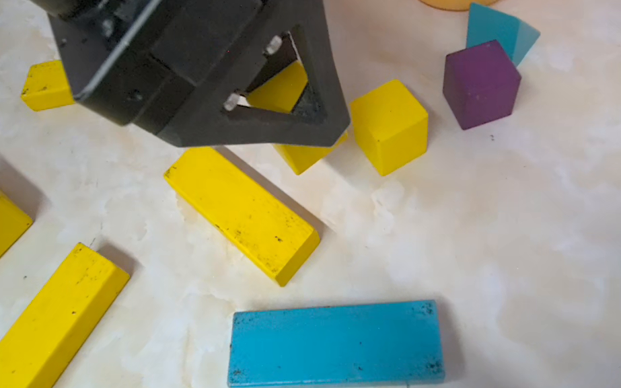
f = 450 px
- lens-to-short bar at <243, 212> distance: 0.233 meters
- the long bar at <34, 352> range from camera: 0.219 meters
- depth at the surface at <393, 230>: 0.229 meters
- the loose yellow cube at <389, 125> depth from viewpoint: 0.223 meters
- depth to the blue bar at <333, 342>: 0.195 meters
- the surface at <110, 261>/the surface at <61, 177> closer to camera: the surface at <110, 261>
